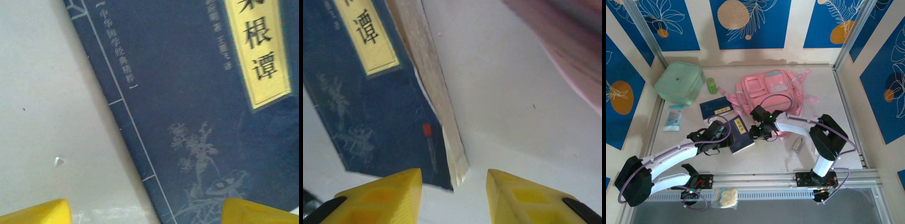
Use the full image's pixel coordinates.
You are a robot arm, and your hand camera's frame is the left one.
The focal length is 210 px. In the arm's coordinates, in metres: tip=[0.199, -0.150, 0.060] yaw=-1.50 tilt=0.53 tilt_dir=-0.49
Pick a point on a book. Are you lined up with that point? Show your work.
Book: at (196, 109)
Where the gripper would land: (126, 183)
Error right in the picture ≈ 0.042 m
Error up in the picture ≈ 0.045 m
Picture right, in the arm's axes = (cos(yaw), sin(yaw)) = (cos(-1.50), sin(-1.50)) = (0.071, -0.997)
Picture up, in the arm's axes = (-sin(yaw), cos(yaw)) = (0.997, 0.071)
Move = error right × picture right + error up × picture up = 0.042 × (0.071, -0.997) + 0.045 × (0.997, 0.071) = (0.048, -0.039) m
New position = tip + move = (0.199, -0.150) + (0.048, -0.039) = (0.247, -0.189) m
Length of the move = √(0.048² + (-0.039)²) = 0.062 m
Lined up (within 0.02 m)? 0.062 ≥ 0.02, so no
